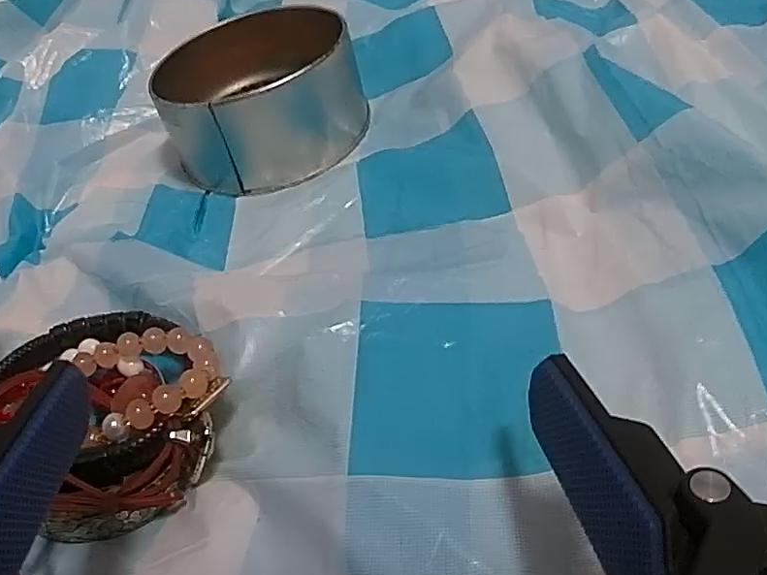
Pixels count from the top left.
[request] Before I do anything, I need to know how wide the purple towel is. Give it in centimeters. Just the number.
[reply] Not in view
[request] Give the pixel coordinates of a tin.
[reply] [259, 115]
